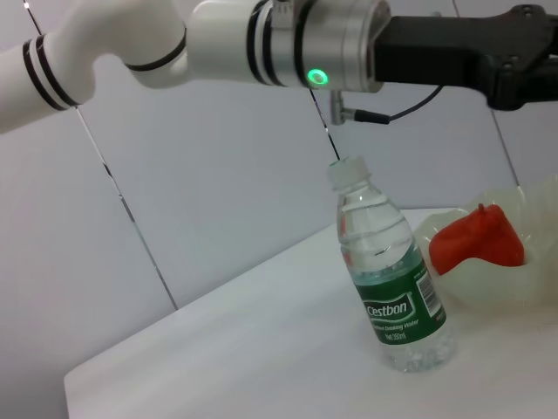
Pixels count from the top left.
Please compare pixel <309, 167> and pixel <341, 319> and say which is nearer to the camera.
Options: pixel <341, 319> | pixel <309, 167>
pixel <341, 319>

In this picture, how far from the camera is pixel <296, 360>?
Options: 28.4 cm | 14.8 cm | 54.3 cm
54.3 cm

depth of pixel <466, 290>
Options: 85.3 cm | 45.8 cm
45.8 cm

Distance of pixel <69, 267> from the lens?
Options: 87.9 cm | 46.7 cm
87.9 cm

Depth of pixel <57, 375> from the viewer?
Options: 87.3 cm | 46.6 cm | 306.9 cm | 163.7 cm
87.3 cm

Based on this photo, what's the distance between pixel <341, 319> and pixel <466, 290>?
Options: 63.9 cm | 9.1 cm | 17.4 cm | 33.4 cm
17.4 cm

